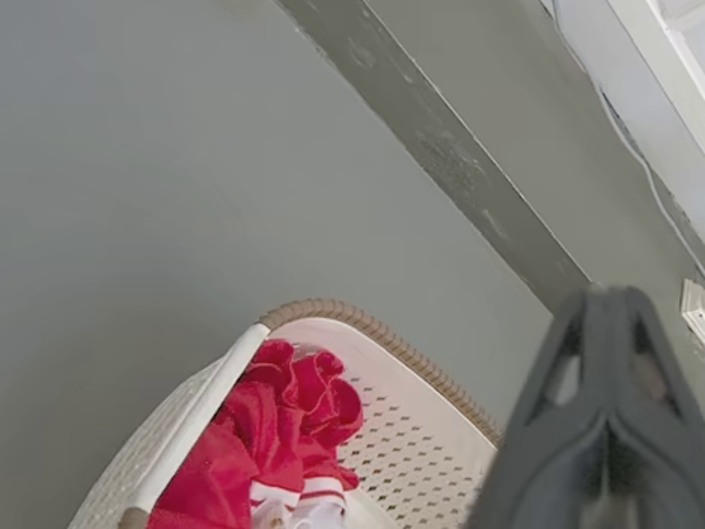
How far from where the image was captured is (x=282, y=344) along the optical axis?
1.580ft

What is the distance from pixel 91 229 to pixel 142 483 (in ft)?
0.76

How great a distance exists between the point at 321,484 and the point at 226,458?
0.314 ft

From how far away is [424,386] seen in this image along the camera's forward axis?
501 millimetres

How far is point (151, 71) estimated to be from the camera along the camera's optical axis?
61.5 centimetres

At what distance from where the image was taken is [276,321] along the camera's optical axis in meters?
0.43

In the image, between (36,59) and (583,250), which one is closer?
(36,59)

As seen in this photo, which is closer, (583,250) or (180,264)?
(180,264)

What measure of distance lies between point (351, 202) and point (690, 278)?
1.843ft

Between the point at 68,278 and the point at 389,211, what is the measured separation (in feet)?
0.97

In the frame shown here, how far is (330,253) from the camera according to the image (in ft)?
2.19

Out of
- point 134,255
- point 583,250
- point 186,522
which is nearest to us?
point 186,522

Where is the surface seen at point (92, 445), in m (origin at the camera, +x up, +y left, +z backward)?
(-0.109, 0.150, -0.500)

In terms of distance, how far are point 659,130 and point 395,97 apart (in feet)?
1.56

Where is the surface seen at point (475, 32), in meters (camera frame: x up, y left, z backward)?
(0.254, -0.130, -0.802)

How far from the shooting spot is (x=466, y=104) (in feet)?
2.43

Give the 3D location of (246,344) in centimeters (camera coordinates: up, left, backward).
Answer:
(-4.1, 5.2, -41.0)

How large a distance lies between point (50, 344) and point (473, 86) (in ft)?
1.50

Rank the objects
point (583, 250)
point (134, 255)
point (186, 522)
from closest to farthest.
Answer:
point (186, 522) < point (134, 255) < point (583, 250)

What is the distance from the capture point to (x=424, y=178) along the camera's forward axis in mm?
780

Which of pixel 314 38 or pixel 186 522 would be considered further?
pixel 314 38

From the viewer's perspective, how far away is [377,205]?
0.72 metres

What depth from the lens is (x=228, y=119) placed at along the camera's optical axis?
0.65 m
